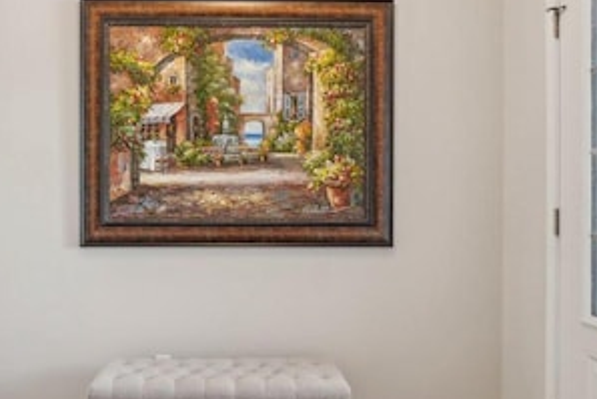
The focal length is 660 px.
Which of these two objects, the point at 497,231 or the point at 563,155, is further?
the point at 497,231

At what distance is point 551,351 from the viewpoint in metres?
2.98

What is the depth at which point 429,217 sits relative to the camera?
11.3ft

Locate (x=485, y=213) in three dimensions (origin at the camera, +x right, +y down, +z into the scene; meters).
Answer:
(0.94, 0.07, 3.48)

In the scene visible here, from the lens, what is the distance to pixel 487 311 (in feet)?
11.4

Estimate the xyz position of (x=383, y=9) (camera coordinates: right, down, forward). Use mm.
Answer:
(418, -958, 3394)

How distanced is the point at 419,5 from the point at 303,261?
4.69 feet

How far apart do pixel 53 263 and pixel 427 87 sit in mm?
2096

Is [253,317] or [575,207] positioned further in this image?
[253,317]

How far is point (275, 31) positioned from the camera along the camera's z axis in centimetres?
335

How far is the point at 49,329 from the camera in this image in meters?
3.25

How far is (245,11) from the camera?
10.9ft

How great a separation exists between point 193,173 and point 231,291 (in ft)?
2.06

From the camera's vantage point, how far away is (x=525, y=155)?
324 cm

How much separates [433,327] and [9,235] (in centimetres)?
220

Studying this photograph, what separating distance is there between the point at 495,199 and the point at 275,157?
1.14 metres

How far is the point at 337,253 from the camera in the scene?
3.40 meters

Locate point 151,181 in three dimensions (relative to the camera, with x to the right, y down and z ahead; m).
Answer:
(-0.75, -0.09, 3.29)

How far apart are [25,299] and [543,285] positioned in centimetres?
246

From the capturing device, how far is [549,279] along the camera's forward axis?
9.83ft
